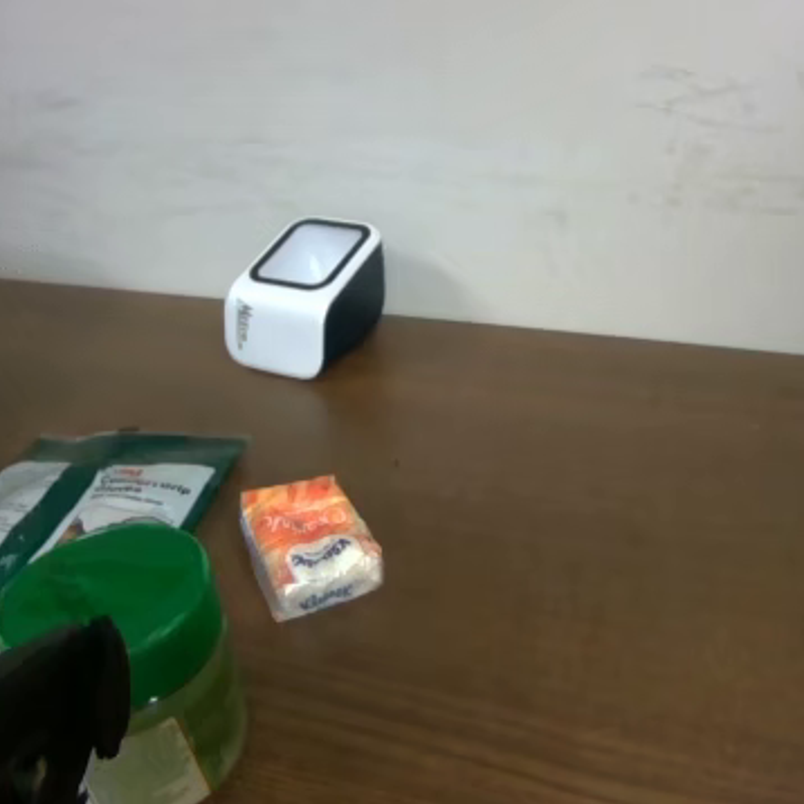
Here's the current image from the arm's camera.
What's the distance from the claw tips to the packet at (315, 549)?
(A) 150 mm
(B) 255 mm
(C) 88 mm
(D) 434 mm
(B) 255 mm
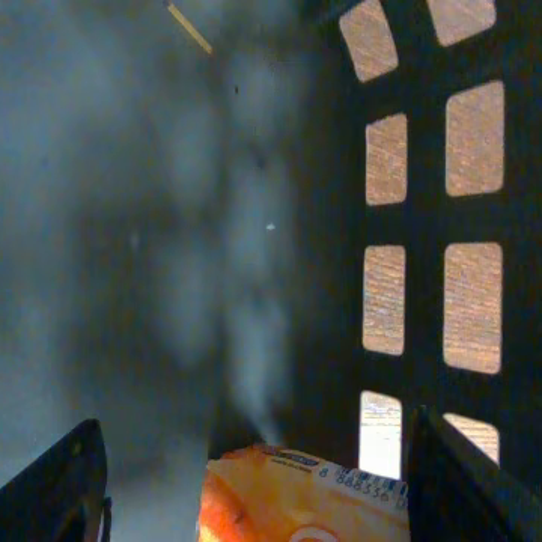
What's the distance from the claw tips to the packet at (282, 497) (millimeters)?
14 mm.
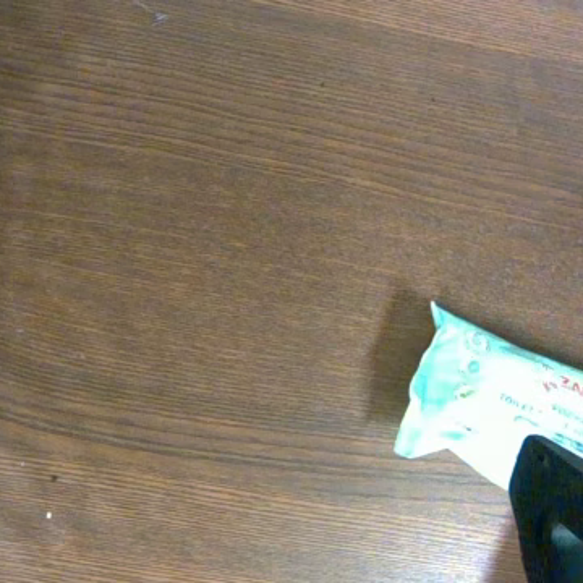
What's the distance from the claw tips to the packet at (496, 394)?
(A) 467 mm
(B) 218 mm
(B) 218 mm
